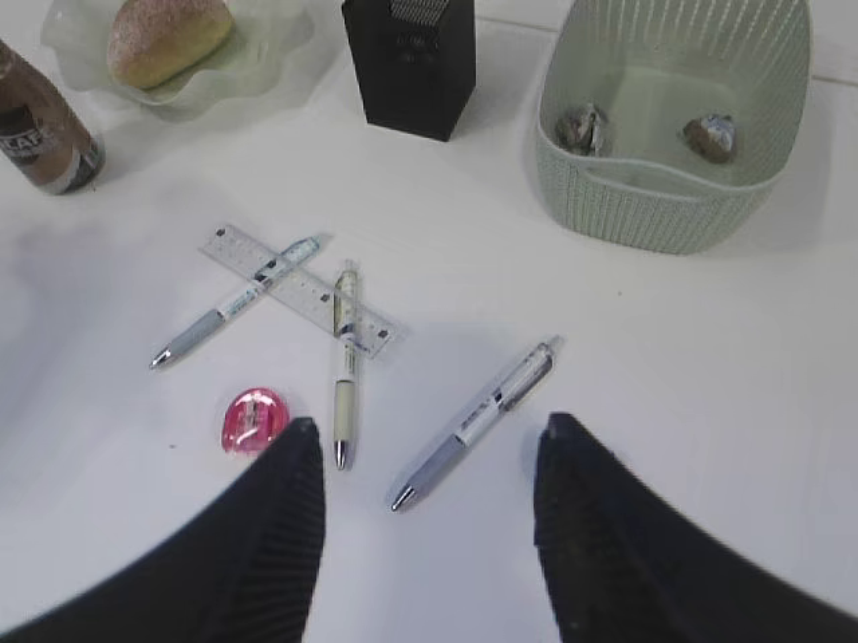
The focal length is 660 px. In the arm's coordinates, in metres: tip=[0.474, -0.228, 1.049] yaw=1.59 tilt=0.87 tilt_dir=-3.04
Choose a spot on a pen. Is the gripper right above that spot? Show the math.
Pen: at (489, 407)
Going straight down, the gripper lands at: (460, 547)
Offset right in the picture ≈ 0.020 m
Offset up in the picture ≈ 0.078 m
Picture right, in the arm's axes = (cos(yaw), sin(yaw)) = (cos(1.59), sin(1.59)) = (-0.019, 1.000)
Picture up, in the arm's axes = (-sin(yaw), cos(yaw)) = (-1.000, -0.019)
Move = offset right × picture right + offset up × picture up = 0.020 × (-0.019, 1.000) + 0.078 × (-1.000, -0.019) = (-0.078, 0.019) m
Goal = tip + move = (0.474, -0.228) + (-0.078, 0.019) = (0.396, -0.209) m
Distance to move = √((-0.078)² + 0.019²) = 0.080 m
Lined up (within 0.02 m)? 0.080 ≥ 0.02, so no
